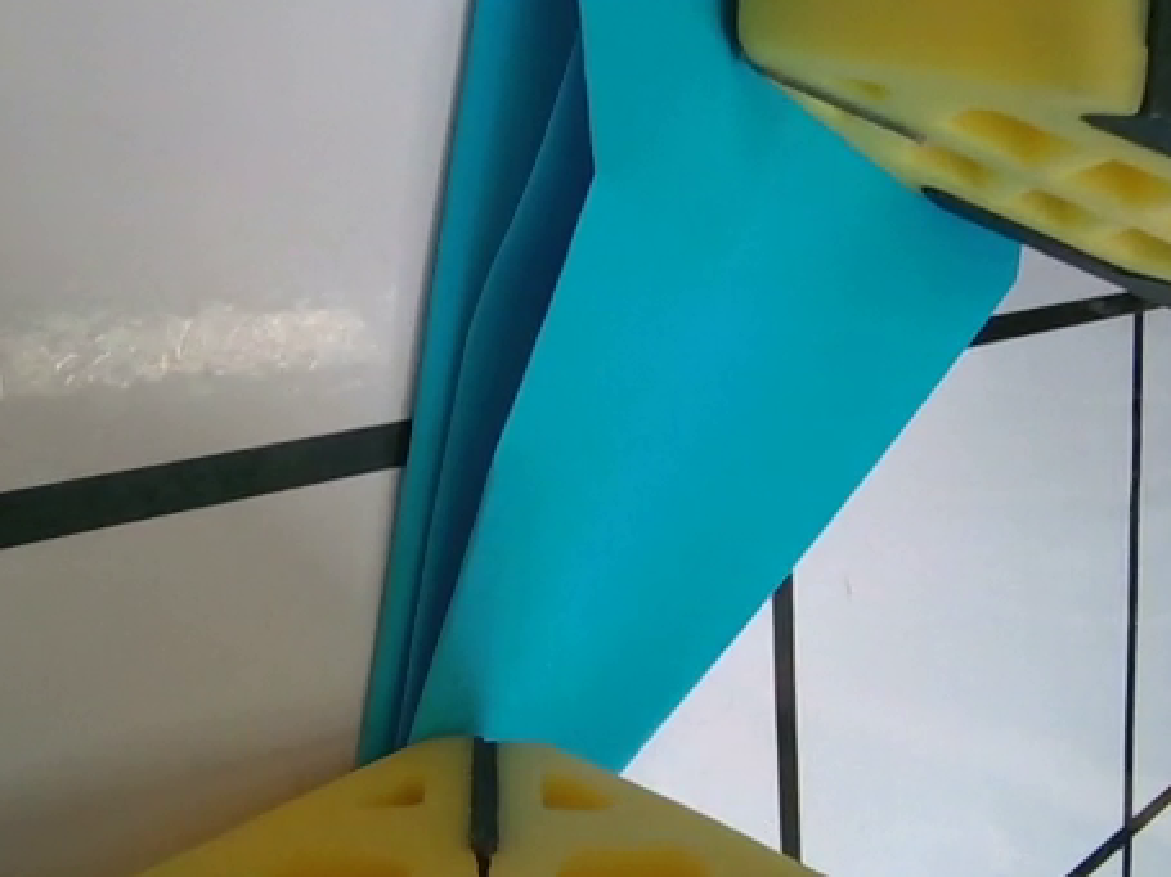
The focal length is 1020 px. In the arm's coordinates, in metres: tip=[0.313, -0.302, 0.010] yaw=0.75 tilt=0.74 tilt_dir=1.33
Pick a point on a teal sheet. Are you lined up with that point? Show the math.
Teal sheet: at (750, 309)
Spot straight below the gripper: (463, 783)
Error right in the image ≈ 0.036 m
Error up in the image ≈ 0.046 m
Image right, in the arm's axes = (cos(yaw), sin(yaw)) = (cos(0.75), sin(0.75)) = (0.732, 0.682)
Image up, in the arm's axes = (-sin(yaw), cos(yaw)) = (-0.682, 0.732)
Move = error right × image right + error up × image up = 0.036 × (0.732, 0.682) + 0.046 × (-0.682, 0.732) = (-0.005, 0.058) m
New position = tip + move = (0.313, -0.302) + (-0.005, 0.058) = (0.308, -0.244) m
Distance to move = √((-0.005)² + 0.058²) = 0.058 m
Lined up (within 0.02 m)? 0.058 ≥ 0.02, so no
